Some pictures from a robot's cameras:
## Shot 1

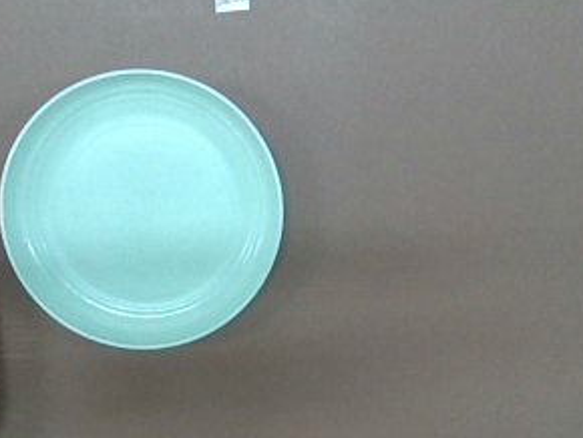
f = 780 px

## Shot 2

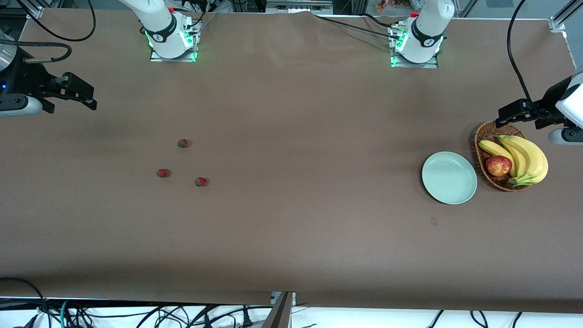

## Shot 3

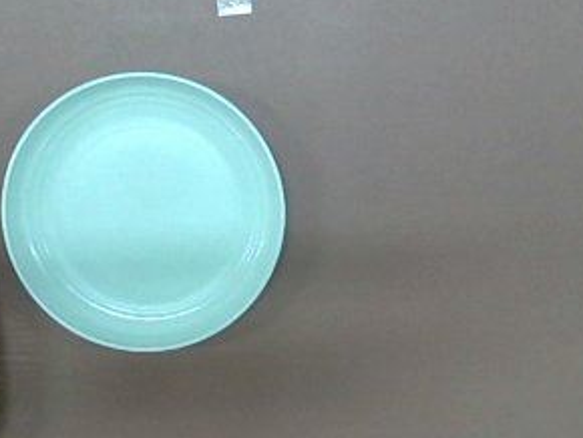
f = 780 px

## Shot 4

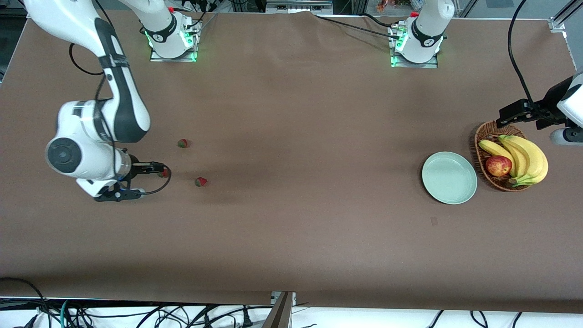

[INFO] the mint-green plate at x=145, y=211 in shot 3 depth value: 561 mm.
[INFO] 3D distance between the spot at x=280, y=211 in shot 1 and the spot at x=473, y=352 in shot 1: 189 mm.
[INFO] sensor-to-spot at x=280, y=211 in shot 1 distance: 546 mm.
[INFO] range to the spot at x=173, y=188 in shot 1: 559 mm.
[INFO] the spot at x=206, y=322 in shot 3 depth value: 562 mm.
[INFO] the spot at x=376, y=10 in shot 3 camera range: 557 mm.
